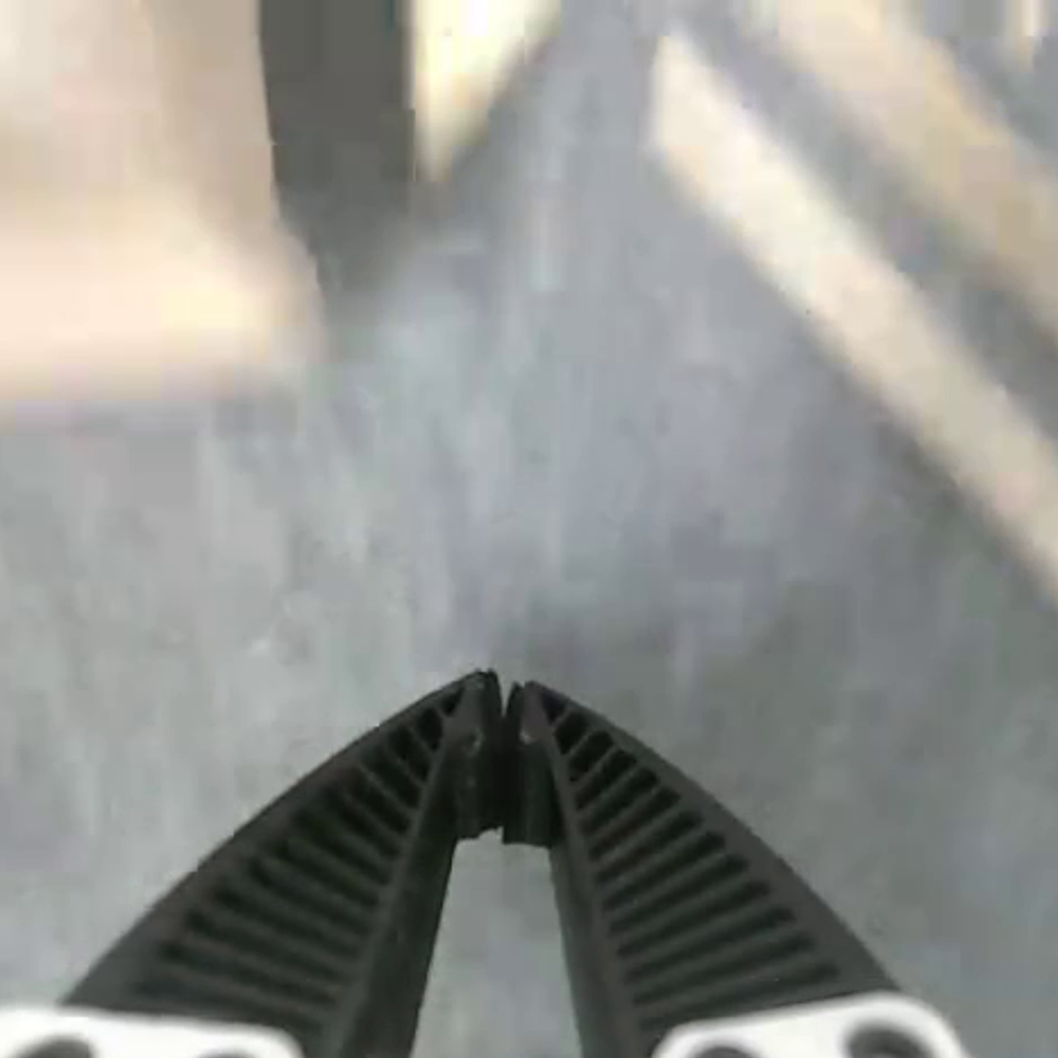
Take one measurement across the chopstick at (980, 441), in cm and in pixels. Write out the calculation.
Real span: about 1.4 cm
Edge pixels: (946, 473), (1020, 406)
Span in pixels = sqrt((1020 - 946)^2 + (473 - 406)^2) = 100 px
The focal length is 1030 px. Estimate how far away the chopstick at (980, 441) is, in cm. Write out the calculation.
Depth = focal length * real span / span in pixels = 1030 * 1.4 / 100 = 14.4 cm
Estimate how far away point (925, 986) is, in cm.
14.7
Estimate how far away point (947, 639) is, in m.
0.152
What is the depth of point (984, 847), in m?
0.149
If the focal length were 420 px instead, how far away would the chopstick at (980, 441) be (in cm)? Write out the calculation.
Depth = focal length * real span / span in pixels = 420 * 1.4 / 100 = 5.9 cm
